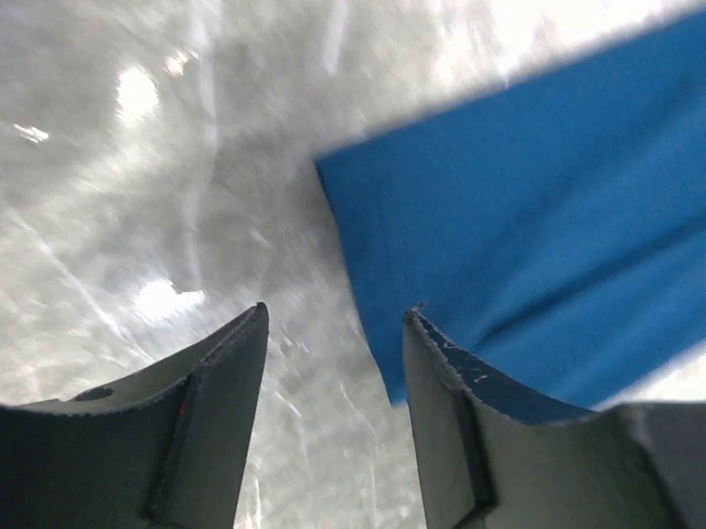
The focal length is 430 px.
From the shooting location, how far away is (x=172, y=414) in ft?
0.243

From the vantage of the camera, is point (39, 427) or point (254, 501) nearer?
point (39, 427)

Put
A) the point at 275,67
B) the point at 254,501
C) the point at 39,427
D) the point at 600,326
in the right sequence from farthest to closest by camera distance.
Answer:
the point at 600,326 → the point at 254,501 → the point at 275,67 → the point at 39,427

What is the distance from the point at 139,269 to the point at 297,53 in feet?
0.333

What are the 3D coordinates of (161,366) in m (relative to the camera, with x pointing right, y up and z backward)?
(-0.041, -0.021, -0.093)

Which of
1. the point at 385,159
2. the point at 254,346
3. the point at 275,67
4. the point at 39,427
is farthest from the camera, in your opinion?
the point at 385,159

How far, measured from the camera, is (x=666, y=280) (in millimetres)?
255

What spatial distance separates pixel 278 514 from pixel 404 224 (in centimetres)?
17.2

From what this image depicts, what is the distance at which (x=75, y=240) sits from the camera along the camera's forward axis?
0.514 ft

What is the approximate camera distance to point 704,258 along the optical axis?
25.8cm

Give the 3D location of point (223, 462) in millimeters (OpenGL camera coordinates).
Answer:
(-31, -47, -103)

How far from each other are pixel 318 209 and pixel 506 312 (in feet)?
0.382

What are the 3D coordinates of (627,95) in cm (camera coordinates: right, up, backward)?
(13.1, 8.2, -20.2)

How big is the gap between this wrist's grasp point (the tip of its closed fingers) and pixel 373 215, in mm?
58

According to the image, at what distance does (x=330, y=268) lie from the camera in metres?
0.192

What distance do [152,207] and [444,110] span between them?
0.405 feet

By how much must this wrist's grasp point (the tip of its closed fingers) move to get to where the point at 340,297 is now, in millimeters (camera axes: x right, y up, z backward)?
(1, 4, -49)

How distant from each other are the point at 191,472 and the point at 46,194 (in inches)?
4.70

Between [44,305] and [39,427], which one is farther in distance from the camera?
[44,305]

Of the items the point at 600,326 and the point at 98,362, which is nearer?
the point at 98,362

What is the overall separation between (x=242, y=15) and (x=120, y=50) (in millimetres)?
42

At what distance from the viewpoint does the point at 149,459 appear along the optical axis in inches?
2.59

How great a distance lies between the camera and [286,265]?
18.5 centimetres

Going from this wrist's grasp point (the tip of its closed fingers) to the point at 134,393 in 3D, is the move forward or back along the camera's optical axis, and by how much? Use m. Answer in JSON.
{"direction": "back", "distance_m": 0.074}

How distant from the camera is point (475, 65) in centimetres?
18.0

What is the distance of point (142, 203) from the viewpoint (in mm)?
159

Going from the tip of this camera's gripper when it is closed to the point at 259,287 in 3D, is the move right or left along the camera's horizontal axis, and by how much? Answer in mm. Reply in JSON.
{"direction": "left", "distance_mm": 33}
